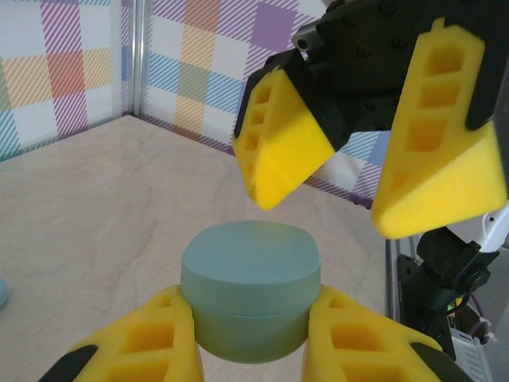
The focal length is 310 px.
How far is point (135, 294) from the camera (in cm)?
40.4
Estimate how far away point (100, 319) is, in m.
0.366
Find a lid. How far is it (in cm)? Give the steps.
Location: (250, 268)
Opposite edges: (181, 268), (319, 268)
Size in pixels = 319 - 181 = 138 px
Physical size: about 3.5 cm
Distance from the camera = focal length * physical size / size in pixels = 310 * 3.5 / 138 = 7.9 cm
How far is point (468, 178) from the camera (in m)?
0.085
